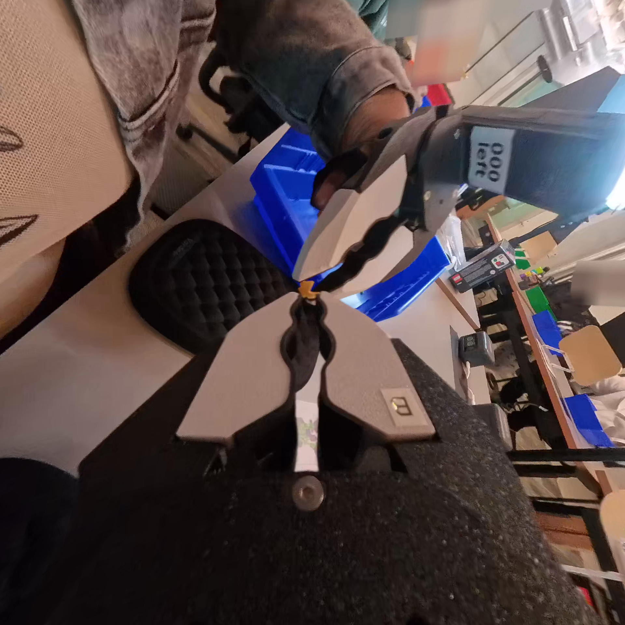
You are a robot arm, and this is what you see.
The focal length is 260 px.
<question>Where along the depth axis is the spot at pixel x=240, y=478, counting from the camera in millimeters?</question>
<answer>52 mm</answer>
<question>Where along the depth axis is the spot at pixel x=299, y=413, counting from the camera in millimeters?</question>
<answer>255 mm</answer>
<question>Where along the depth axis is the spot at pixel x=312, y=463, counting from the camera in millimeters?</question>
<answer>244 mm</answer>
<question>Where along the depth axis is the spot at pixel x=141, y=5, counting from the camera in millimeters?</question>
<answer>97 mm</answer>
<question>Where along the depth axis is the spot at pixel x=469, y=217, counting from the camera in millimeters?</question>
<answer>4619 mm</answer>
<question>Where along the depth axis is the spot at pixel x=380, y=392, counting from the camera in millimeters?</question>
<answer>75 mm</answer>
